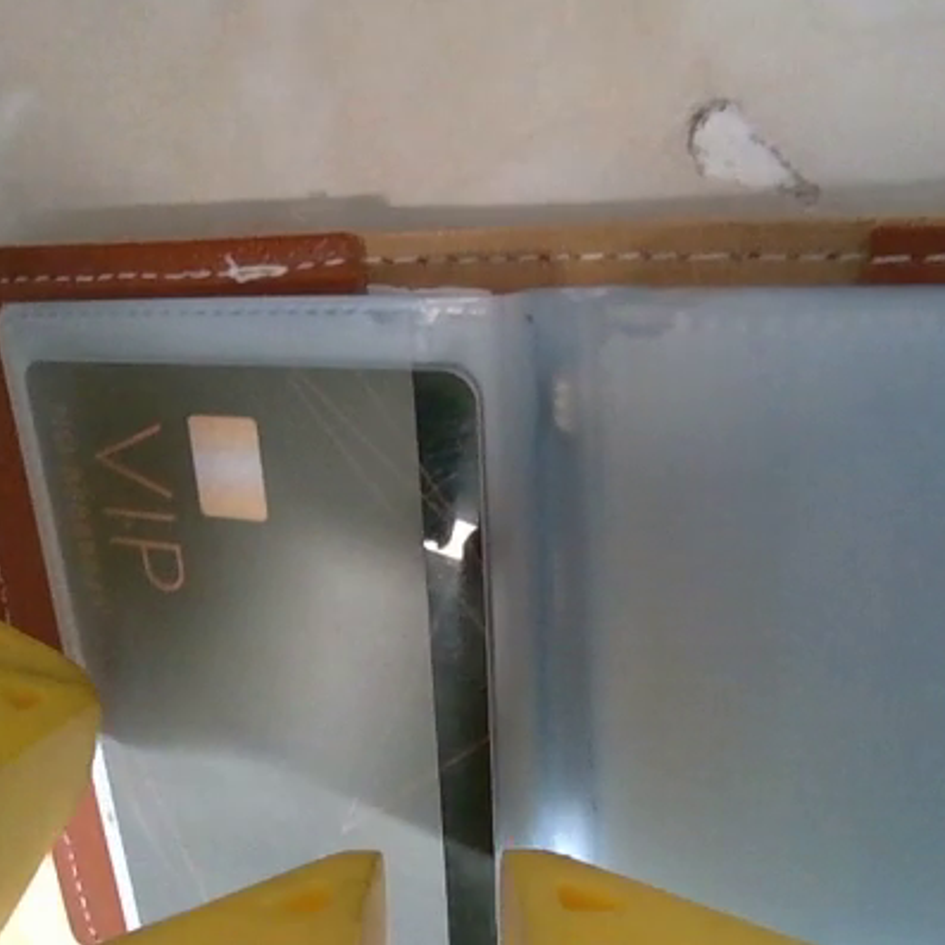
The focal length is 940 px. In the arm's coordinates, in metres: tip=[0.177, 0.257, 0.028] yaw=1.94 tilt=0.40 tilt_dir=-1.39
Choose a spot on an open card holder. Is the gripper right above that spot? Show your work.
Open card holder: at (155, 267)
Spot straight below the gripper: (474, 841)
Gap right in the picture ≈ -0.038 m
Gap up in the picture ≈ 0.059 m
Picture right, in the arm's axes = (cos(yaw), sin(yaw)) = (cos(1.94), sin(1.94)) = (-0.361, 0.933)
Picture up, in the arm's axes = (-sin(yaw), cos(yaw)) = (-0.933, -0.361)
Move = gap right * picture right + gap up * picture up = -0.038 * (-0.361, 0.933) + 0.059 * (-0.933, -0.361) = (-0.041, -0.057) m
Target = tip + move = (0.177, 0.257) + (-0.041, -0.057) = (0.136, 0.200) m
Length of the move = sqrt((-0.041)^2 + (-0.057)^2) = 0.070 m
Lined up (within 0.02 m)? 0.070 >= 0.02, so no
